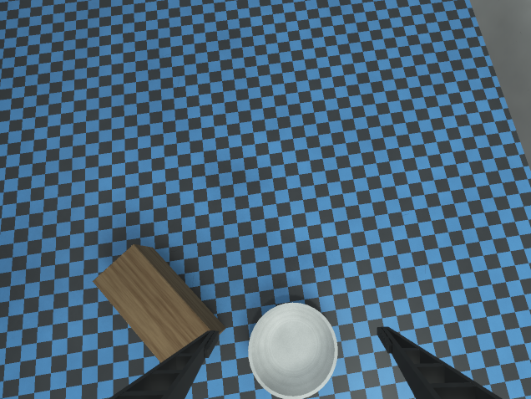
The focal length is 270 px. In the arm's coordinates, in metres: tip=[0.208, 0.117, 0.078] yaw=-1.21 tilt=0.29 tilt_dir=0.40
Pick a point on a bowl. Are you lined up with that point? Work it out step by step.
Bowl: at (292, 350)
Spot straight below the gripper: (299, 303)
Offset right in the image: about -0.009 m
Offset up in the image: about -0.048 m
Image right, in the arm's axes = (cos(yaw), sin(yaw)) = (cos(-1.21), sin(-1.21)) = (0.353, -0.936)
Image up, in the arm's axes = (-sin(yaw), cos(yaw)) = (0.936, 0.353)
Move = offset right * image right + offset up * image up = -0.009 * (0.353, -0.936) + (-0.048) * (0.936, 0.353) = (-0.048, -0.009) m
Target = tip + move = (0.208, 0.117) + (-0.048, -0.009) = (0.160, 0.108) m
Distance to move = sqrt((-0.048)^2 + (-0.009)^2) = 0.049 m
Lined up (within 0.02 m)? 0.049 >= 0.02, so no
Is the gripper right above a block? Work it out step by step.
Block: at (155, 301)
Spot straight below the gripper: (299, 303)
Offset right in the image: about -0.136 m
Offset up in the image: about 0.007 m
Image right, in the arm's axes = (cos(yaw), sin(yaw)) = (cos(-1.21), sin(-1.21)) = (0.353, -0.936)
Image up, in the arm's axes = (-sin(yaw), cos(yaw)) = (0.936, 0.353)
Move = offset right * image right + offset up * image up = -0.136 * (0.353, -0.936) + 0.007 * (0.936, 0.353) = (-0.041, 0.130) m
Target = tip + move = (0.208, 0.117) + (-0.041, 0.130) = (0.167, 0.247) m
Distance to move = sqrt((-0.041)^2 + 0.130^2) = 0.136 m
Lined up (within 0.02 m)? 0.136 >= 0.02, so no
